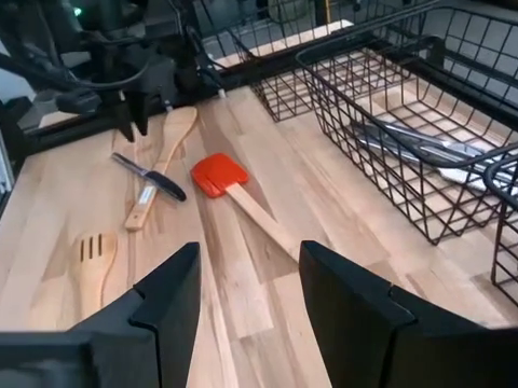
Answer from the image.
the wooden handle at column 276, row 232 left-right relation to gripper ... right
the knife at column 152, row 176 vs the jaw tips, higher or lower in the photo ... higher
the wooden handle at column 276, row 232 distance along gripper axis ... 26.3 centimetres
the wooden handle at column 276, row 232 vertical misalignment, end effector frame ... 12.5 centimetres down
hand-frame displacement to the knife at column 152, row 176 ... 11.7 centimetres to the left / 10.4 centimetres down / 40.8 centimetres forward
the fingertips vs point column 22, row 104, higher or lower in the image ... lower
